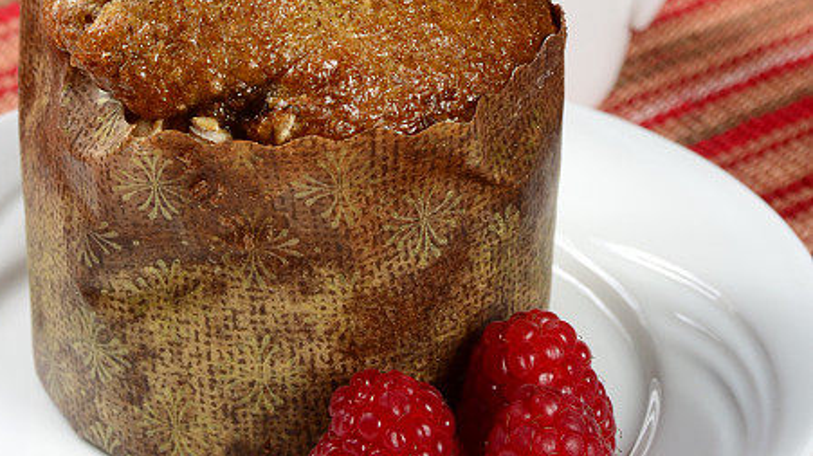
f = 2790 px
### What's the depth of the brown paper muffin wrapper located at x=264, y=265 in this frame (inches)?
13.7 inches

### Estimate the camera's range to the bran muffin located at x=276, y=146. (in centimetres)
33.9 centimetres

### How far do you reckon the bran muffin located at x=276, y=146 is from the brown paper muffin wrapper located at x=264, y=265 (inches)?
0.7 inches

